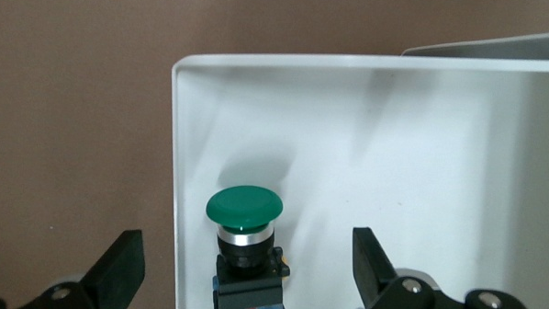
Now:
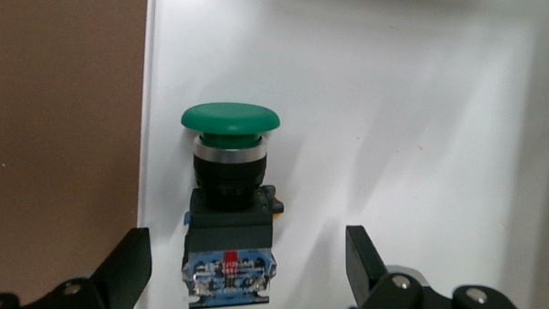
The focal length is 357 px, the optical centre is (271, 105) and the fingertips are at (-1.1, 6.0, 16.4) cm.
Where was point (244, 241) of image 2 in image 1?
[260, 301]
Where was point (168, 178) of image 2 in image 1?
[197, 247]
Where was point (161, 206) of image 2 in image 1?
[192, 270]
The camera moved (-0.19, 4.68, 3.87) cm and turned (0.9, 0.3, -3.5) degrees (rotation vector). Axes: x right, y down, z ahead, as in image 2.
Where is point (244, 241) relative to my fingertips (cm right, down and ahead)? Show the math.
In image 1: (260, 301)
Lens distortion: small
With the camera's turn undone = (260, 301) rotated by (-0.9, -0.3, 3.5) degrees = (246, 307)
Shift in y = 307 - 241 = 66 px
Pixels from centre = 307 - 105 = 202 px
Depth = (focal length × move down - pixels from centre × move ahead) / shift = (357 × 4.68 - 202 × 3.87) / 66 = (1670.76 - 781.74) / 66 = 889.02 / 66 = 13.5 cm
Right of the camera = (x - centre x) × depth / focal length = (244 - 271) × 13.5 / 357 = -1.0 cm
Down from the camera = (y - centre y) × depth / focal length = (241 - 105) × 13.5 / 357 = 5.1 cm
Offset = (right, down, depth) - fingertips = (-1.0, 5.1, 13.5) - (-1.1, 6.0, 16.4) = (0.1, -0.9, -2.9) cm
Would closing now pinch that exact spot? maybe
